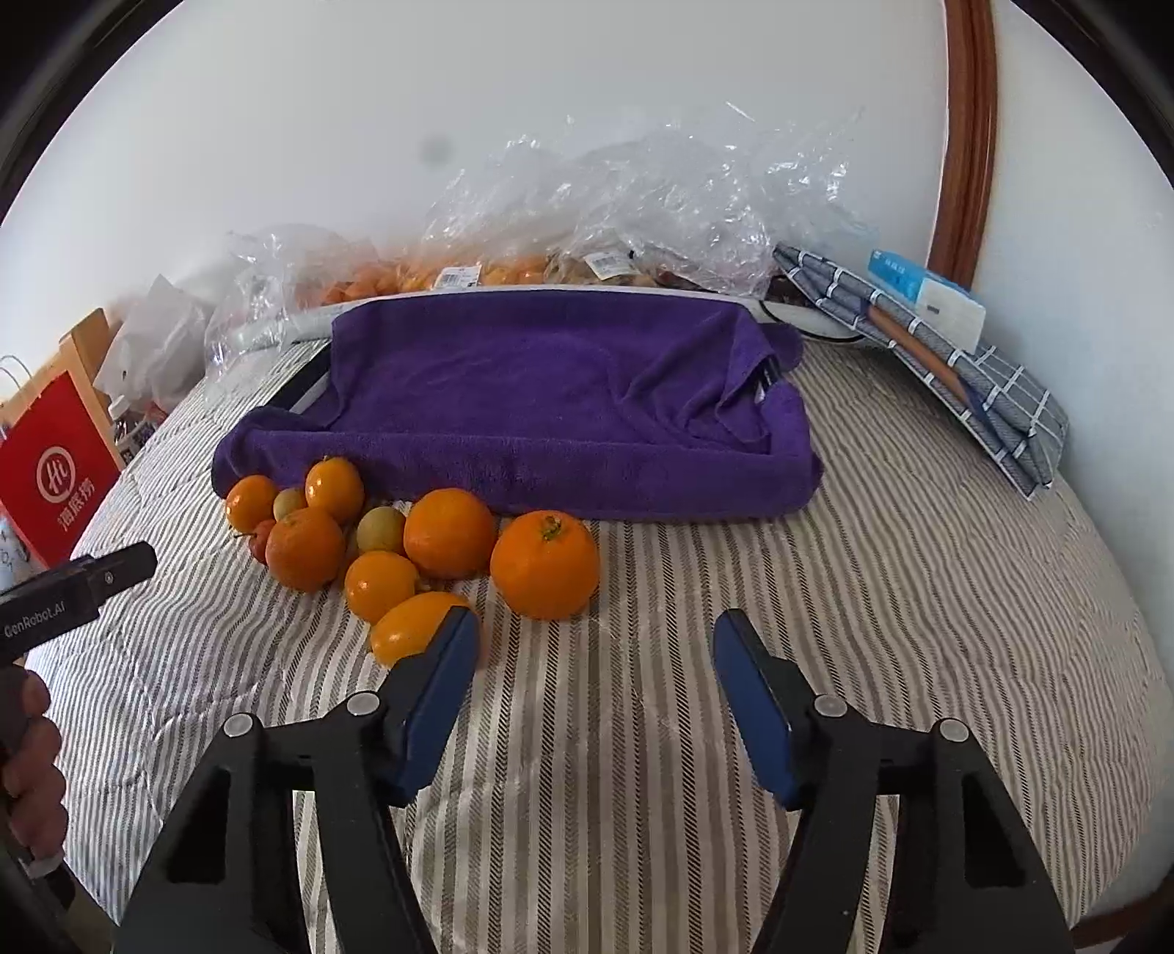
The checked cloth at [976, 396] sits 24.5cm from the camera.
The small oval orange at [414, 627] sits 14.6cm from the camera.
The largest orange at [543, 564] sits 16.4cm from the camera.
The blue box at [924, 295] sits 30.9cm from the camera.
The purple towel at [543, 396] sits 28.4cm from the camera.
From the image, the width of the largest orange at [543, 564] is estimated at 4.2cm.
